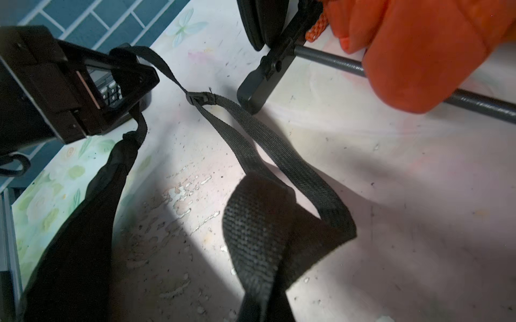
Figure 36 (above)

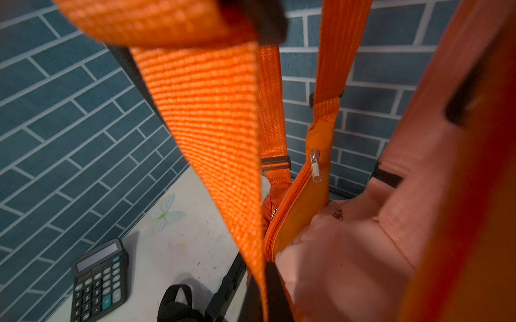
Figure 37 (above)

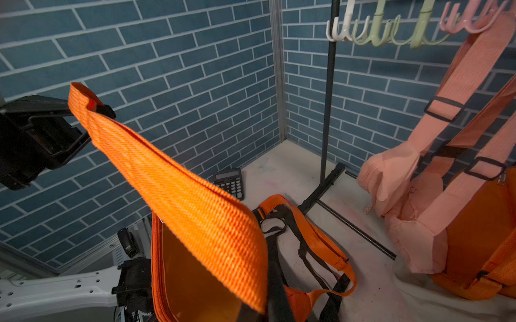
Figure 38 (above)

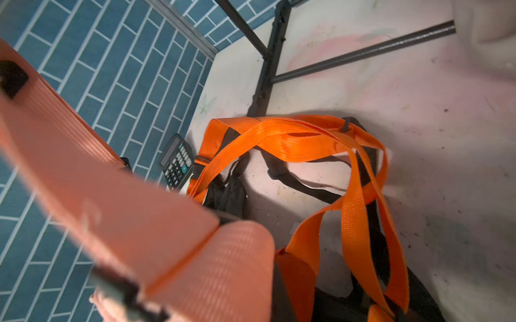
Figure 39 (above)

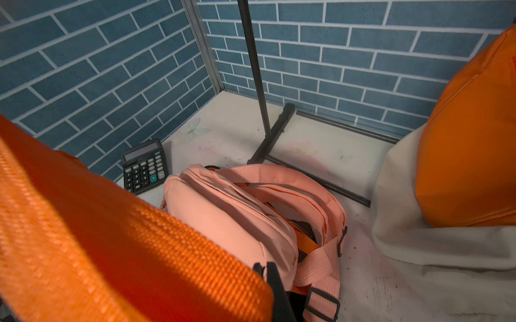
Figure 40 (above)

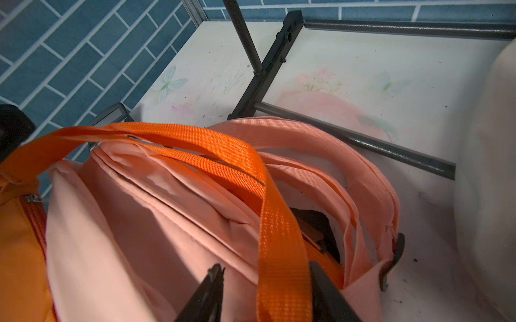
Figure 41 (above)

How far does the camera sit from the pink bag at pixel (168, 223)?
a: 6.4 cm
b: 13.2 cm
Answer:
b
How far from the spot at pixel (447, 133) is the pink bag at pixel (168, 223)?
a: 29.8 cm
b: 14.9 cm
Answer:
a
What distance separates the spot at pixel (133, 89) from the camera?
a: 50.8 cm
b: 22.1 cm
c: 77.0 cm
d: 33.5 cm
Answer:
a
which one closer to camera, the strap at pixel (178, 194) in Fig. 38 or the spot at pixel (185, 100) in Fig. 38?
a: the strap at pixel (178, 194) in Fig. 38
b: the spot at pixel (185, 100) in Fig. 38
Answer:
a
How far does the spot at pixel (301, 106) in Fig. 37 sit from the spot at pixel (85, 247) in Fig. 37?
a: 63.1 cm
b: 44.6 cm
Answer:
a
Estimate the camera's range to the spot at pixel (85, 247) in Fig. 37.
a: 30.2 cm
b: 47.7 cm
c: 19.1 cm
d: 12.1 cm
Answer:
b
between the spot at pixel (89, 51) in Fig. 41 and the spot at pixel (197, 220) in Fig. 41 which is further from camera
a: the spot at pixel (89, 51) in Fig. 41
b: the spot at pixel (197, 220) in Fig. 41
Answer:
a
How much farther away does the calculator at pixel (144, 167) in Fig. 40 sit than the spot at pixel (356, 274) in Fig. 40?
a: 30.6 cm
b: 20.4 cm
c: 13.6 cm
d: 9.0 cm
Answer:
b
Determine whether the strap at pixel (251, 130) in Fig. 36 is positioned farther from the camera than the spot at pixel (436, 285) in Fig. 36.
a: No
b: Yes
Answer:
b
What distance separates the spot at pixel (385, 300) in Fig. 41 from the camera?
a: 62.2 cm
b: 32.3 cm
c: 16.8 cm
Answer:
c
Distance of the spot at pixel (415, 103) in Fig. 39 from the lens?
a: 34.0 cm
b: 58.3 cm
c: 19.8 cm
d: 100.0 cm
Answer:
c
